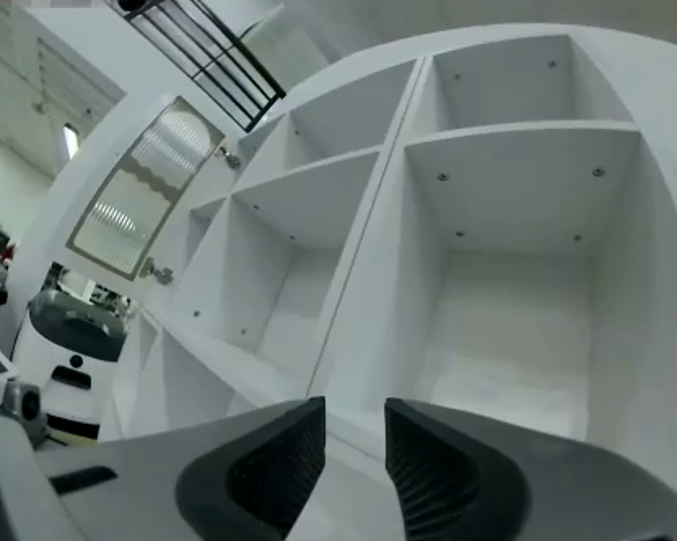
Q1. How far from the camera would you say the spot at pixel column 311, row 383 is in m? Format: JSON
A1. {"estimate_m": 0.185}

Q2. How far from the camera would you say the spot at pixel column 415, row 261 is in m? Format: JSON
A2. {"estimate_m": 0.311}

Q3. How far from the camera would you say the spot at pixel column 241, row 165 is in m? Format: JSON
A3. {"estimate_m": 0.852}

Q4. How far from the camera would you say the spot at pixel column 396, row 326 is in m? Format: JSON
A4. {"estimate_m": 0.276}

